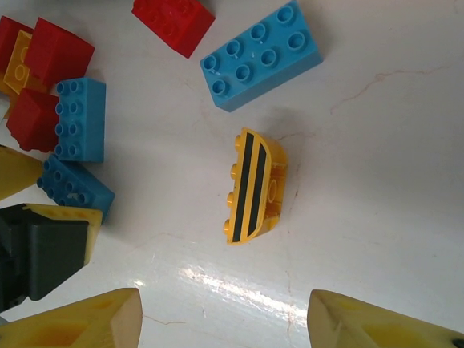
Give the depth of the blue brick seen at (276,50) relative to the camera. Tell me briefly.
The depth is 16.9 centimetres.
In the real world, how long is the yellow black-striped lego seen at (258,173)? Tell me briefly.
It's 5.4 centimetres long.
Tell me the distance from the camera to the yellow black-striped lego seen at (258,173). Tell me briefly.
I'd say 16.3 centimetres.
